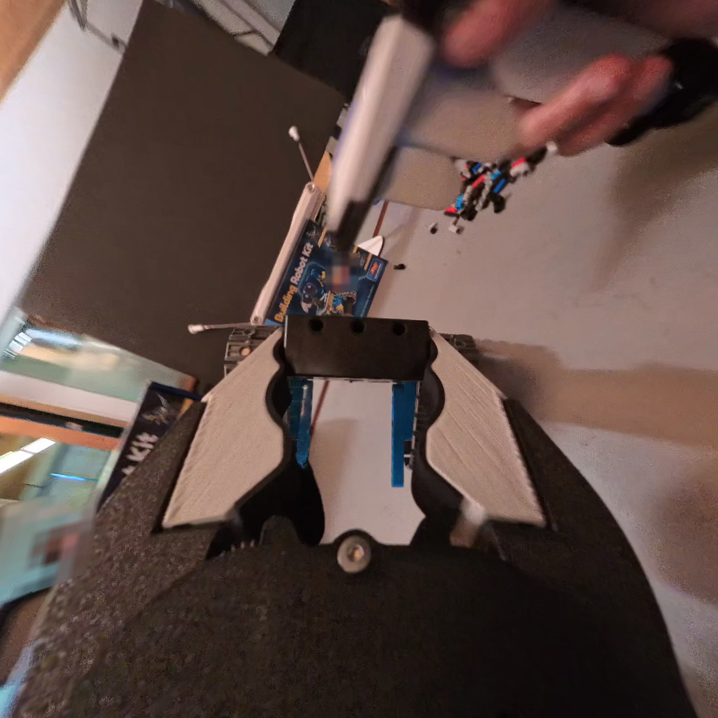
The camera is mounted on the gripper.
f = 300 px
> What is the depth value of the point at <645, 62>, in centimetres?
11.6 cm, roughly.
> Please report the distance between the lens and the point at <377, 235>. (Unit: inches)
Around 20.4 in.
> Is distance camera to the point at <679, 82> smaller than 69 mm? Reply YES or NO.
NO
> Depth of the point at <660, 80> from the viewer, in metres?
About 0.117 m from the camera.
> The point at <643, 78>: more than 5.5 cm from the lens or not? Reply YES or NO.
YES
